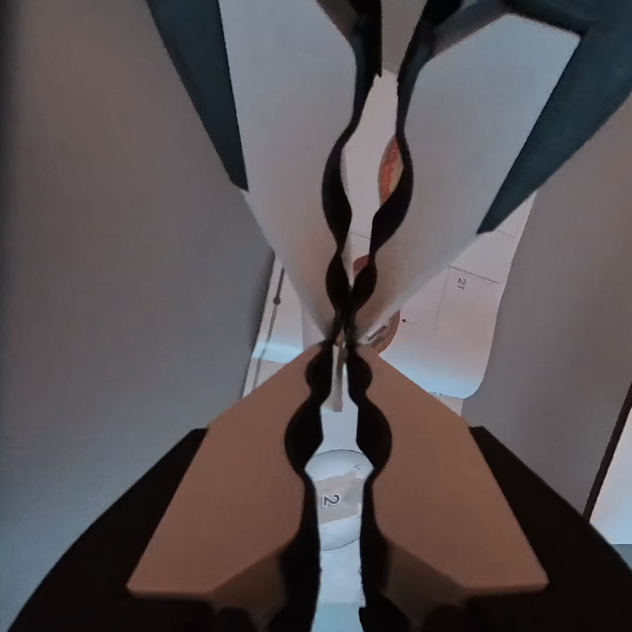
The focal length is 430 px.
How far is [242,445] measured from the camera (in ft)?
0.292

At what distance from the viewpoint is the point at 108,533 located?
0.070 metres

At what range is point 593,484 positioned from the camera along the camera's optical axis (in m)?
0.396

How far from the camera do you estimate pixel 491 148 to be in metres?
0.092

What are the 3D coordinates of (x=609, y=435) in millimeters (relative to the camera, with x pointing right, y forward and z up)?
(286, 386, -117)

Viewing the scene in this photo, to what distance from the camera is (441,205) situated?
103 millimetres

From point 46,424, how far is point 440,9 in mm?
286

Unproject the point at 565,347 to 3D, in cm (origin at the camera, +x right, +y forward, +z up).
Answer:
(21.6, 35.8, -3.0)

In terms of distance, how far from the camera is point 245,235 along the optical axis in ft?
0.933

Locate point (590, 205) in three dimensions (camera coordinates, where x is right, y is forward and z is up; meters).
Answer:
(0.218, 0.344, 0.083)

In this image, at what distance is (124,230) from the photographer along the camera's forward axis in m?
0.268

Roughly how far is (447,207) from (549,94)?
2.8cm

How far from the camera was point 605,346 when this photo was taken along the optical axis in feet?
1.210

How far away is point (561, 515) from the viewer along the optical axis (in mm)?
68
